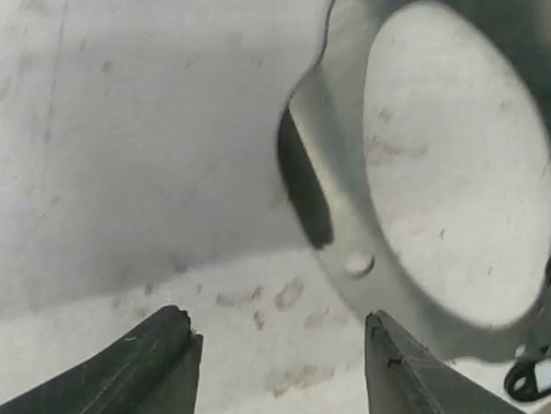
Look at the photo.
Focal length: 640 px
point (318, 370) distance from lens: 19cm.
point (132, 275) distance from lens: 16cm.
point (11, 200) distance from lens: 14cm.
point (64, 135) distance from lens: 14cm.
